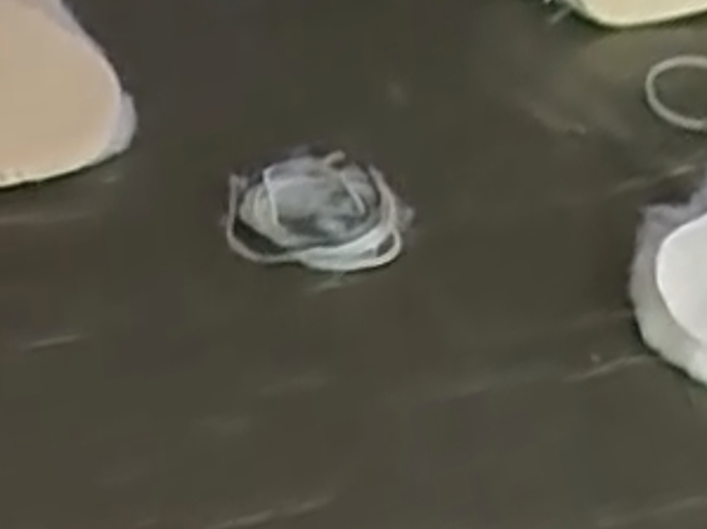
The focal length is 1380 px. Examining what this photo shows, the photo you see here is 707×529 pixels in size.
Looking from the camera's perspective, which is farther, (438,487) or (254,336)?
(254,336)

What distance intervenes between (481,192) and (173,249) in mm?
125

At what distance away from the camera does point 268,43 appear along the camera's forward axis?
602 mm

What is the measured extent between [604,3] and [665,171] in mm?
117

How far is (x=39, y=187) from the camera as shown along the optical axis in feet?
1.700

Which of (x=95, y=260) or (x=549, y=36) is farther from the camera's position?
(x=549, y=36)

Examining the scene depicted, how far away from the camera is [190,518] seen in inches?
16.32

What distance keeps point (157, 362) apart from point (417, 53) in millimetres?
215

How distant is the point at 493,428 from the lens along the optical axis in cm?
45.6

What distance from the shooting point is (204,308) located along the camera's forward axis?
48.4 cm

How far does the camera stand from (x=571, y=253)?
0.524 metres

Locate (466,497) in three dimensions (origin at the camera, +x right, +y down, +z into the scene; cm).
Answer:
(3.5, 7.2, 43.2)

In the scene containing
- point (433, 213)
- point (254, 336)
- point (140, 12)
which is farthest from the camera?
point (140, 12)

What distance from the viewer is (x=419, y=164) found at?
0.550 m

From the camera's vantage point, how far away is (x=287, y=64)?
0.590 meters

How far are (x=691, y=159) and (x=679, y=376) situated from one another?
0.393 feet

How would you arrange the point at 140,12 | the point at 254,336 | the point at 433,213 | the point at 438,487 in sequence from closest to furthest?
the point at 438,487, the point at 254,336, the point at 433,213, the point at 140,12

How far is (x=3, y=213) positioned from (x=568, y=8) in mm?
284

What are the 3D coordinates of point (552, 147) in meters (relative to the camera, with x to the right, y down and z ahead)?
(0.082, -0.049, 0.576)

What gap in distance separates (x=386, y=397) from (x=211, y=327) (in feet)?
0.217

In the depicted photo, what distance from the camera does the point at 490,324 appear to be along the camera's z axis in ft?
1.622

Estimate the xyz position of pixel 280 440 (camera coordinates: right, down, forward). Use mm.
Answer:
(-24, 56, 442)
